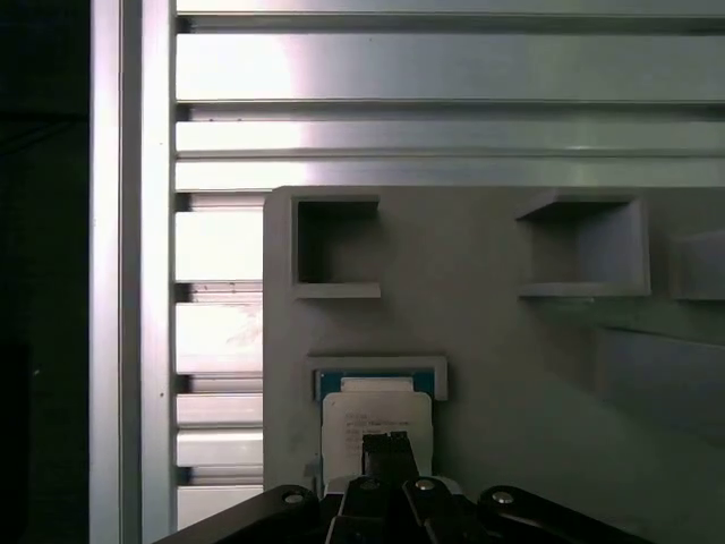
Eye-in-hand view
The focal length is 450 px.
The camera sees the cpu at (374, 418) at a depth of seventeen centimetres.
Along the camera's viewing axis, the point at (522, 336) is nineteen centimetres out.
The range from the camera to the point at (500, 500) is eleven centimetres.
